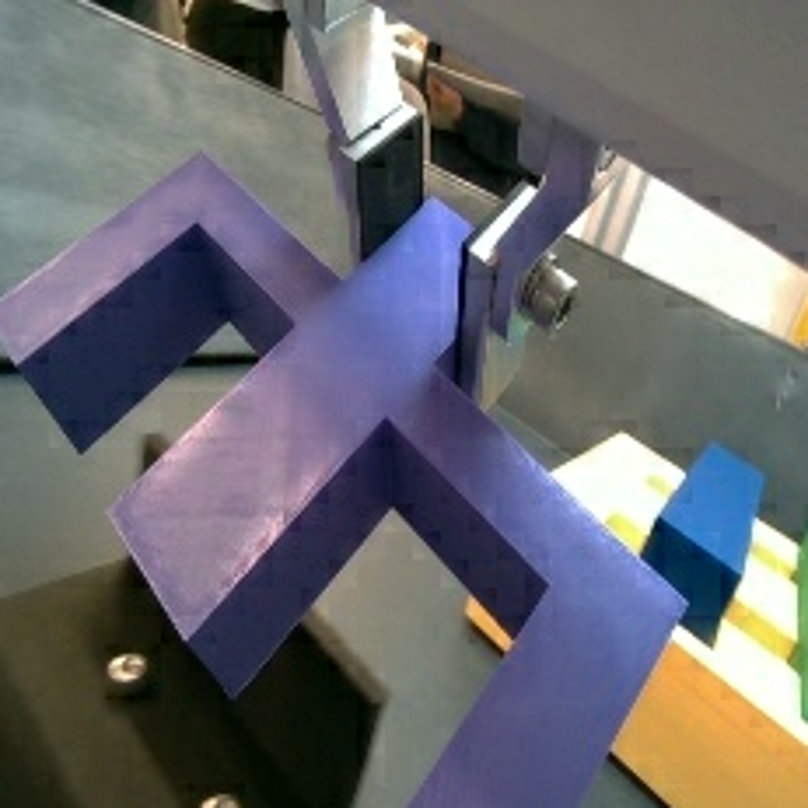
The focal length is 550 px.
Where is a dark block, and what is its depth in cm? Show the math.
Position in the image: (701, 543)
Edge pixels: (660, 520), (743, 557)
Apparent size = √((743 - 660)² + (557 - 520)²) = 91 px
Physical size ≈ 3.8 cm
Depth = focal length · physical size / apparent size = 550 · 3.8 / 91 = 23.0 cm
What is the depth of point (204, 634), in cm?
10.3
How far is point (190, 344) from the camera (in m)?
0.168
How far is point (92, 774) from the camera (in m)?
0.152
